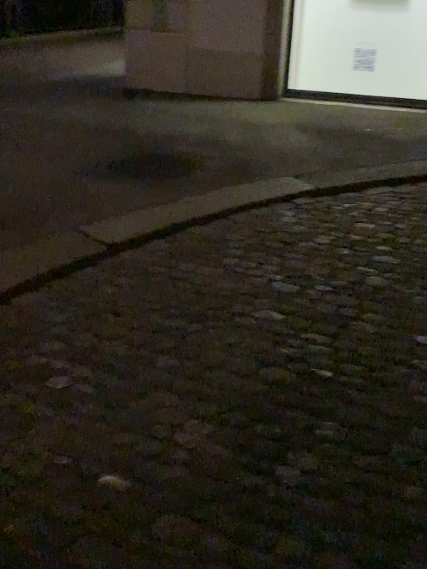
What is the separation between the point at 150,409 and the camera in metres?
2.28

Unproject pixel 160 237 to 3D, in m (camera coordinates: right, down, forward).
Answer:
(-0.28, -0.24, 3.64)

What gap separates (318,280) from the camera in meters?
3.16

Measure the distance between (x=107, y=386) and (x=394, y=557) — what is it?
110 centimetres

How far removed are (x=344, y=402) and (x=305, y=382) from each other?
167 millimetres

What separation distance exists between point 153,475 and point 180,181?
2682mm

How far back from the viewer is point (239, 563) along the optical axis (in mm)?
1698

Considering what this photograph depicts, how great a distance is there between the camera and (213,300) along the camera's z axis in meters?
2.99

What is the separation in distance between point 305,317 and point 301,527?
3.81 ft

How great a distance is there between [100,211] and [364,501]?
2.45 metres

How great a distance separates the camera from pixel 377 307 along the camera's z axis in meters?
2.92

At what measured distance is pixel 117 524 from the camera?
181cm

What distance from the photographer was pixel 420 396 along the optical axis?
2328mm

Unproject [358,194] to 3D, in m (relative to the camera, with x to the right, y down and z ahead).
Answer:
(0.89, -0.55, 4.29)

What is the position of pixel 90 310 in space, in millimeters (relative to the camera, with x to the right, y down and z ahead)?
(-507, 106, 2919)

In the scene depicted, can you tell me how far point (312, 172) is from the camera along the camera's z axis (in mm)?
4725

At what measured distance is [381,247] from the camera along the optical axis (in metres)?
3.50
